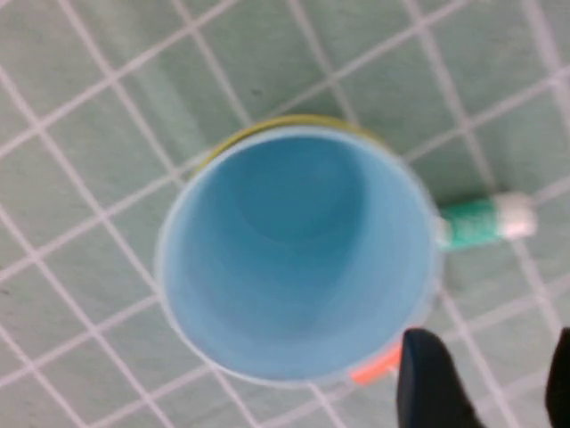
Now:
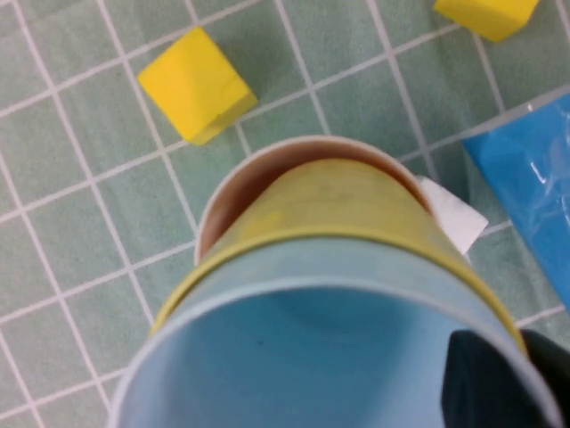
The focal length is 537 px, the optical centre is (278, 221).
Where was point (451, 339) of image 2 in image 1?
on the gripper
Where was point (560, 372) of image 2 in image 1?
on the gripper
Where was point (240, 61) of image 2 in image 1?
out of view
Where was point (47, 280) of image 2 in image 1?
out of view
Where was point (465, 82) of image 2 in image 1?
out of view
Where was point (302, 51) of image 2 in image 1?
out of view
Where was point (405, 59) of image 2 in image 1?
out of view
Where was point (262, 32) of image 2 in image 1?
out of view
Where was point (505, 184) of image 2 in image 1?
out of view
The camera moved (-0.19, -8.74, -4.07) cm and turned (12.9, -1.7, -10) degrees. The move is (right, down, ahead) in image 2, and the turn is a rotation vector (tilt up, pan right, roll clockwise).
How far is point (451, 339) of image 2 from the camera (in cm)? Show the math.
Match in image 1: it moves with the camera, so can't triangulate
Depth by eye ≈ 11.2 cm
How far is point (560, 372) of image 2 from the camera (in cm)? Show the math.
Match in image 1: it moves with the camera, so can't triangulate
Depth by eye ≈ 9.4 cm
